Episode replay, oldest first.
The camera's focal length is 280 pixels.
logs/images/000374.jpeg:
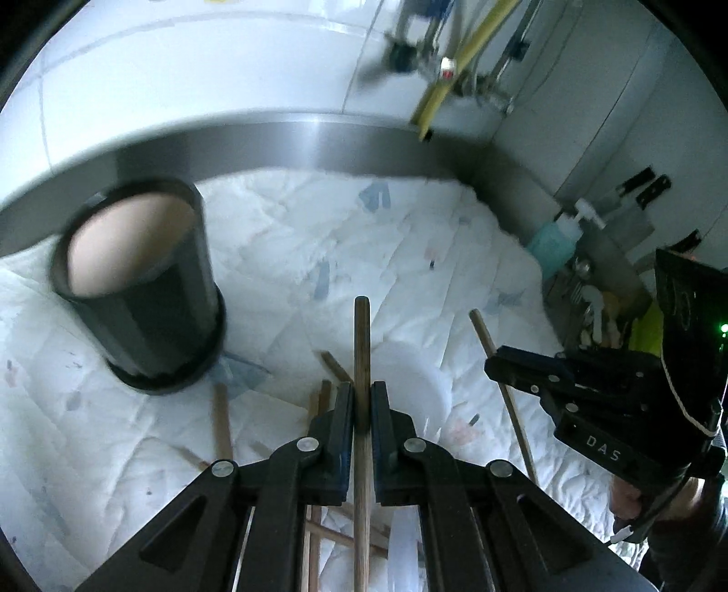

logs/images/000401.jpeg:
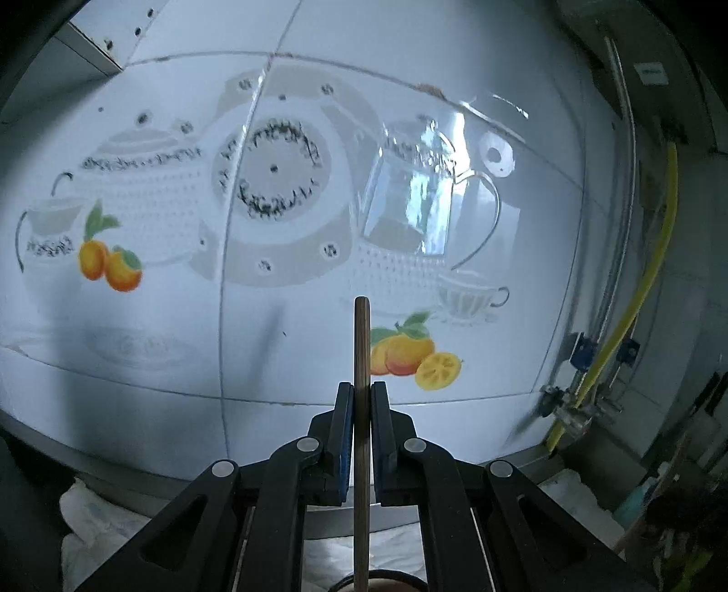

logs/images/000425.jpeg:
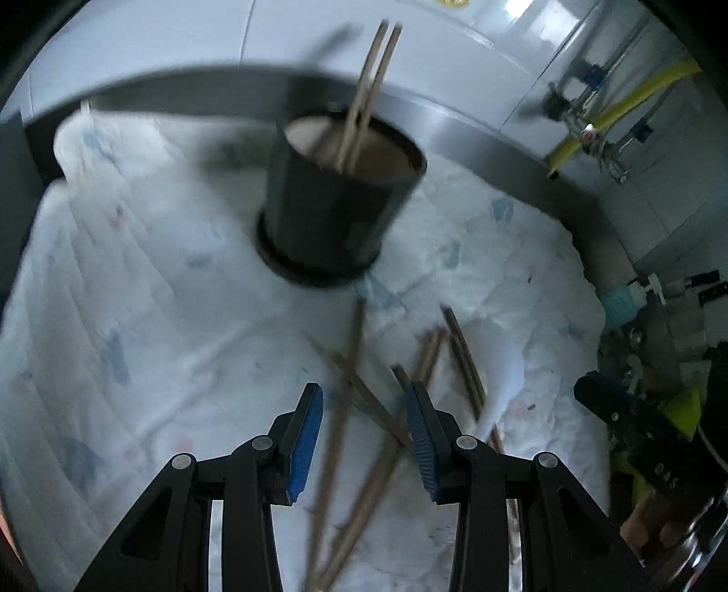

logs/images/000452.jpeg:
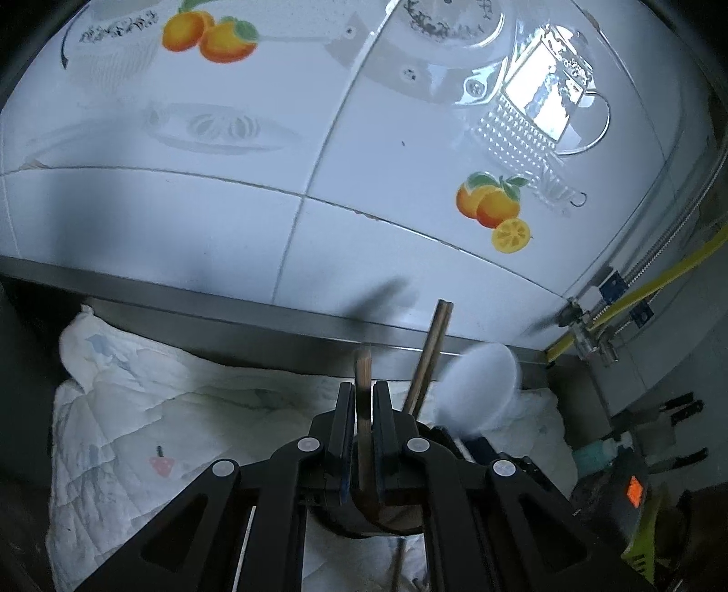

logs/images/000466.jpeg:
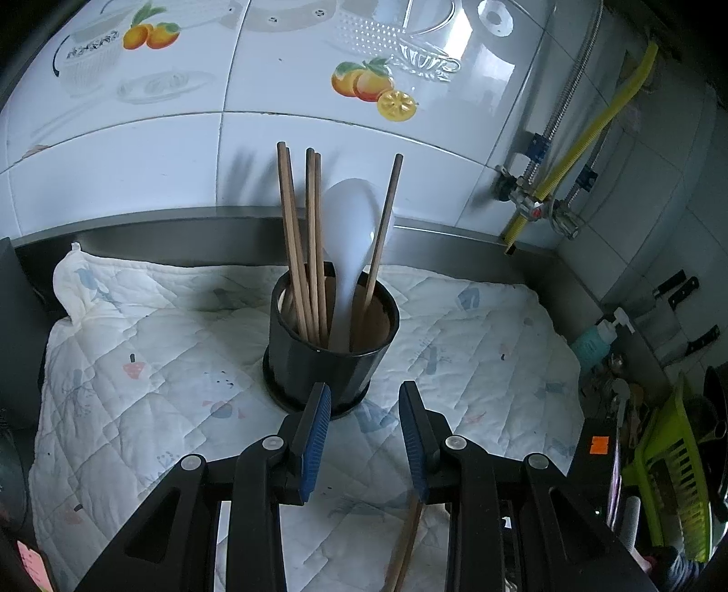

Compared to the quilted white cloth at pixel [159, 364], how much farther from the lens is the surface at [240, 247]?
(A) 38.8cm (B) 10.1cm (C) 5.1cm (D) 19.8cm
(C)

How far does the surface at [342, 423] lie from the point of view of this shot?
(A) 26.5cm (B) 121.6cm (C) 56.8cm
(A)

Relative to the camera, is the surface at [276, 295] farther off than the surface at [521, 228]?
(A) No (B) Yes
(A)

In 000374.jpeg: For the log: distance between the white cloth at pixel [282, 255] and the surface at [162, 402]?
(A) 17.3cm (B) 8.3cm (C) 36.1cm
(A)

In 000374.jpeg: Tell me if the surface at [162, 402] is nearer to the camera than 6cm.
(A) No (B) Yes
(A)

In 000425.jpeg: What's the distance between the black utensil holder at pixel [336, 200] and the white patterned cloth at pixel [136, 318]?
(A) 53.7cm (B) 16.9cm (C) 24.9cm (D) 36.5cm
(B)

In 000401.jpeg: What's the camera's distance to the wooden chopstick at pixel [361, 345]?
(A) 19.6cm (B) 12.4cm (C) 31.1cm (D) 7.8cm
(B)

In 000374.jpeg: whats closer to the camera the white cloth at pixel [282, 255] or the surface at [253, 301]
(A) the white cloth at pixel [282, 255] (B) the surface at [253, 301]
(B)

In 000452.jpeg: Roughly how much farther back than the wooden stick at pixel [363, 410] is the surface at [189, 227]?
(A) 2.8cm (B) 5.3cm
(B)

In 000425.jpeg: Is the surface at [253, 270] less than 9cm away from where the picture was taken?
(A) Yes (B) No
(B)

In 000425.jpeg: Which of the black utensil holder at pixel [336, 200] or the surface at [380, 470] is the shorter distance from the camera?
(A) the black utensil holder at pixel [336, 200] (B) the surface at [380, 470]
(A)

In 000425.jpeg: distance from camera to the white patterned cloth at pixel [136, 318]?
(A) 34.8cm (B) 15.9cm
(B)

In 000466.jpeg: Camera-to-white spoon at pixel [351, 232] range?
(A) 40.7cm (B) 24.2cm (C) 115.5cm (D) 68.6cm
(B)

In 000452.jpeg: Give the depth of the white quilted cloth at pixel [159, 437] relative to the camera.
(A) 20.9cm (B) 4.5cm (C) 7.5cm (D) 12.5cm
(A)

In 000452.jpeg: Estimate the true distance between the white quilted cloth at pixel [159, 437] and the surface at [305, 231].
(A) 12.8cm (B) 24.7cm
(B)

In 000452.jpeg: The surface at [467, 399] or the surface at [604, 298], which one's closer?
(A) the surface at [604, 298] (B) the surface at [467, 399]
(B)

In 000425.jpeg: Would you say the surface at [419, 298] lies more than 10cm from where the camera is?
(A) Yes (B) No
(A)

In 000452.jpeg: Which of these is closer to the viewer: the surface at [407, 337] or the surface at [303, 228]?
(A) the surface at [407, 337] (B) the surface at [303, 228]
(B)

